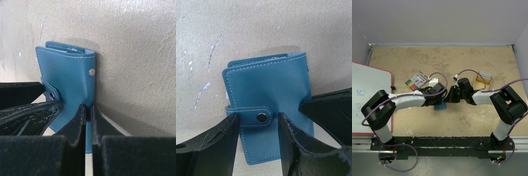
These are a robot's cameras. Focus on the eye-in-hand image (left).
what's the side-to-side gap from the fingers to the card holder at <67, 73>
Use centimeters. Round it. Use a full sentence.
The side offset from the fingertips to the card holder at <67, 73> works out to 2 cm to the left.
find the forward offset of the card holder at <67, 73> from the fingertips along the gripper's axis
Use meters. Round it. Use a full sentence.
The forward offset of the card holder at <67, 73> from the gripper's fingertips along the gripper's axis is 0.02 m.
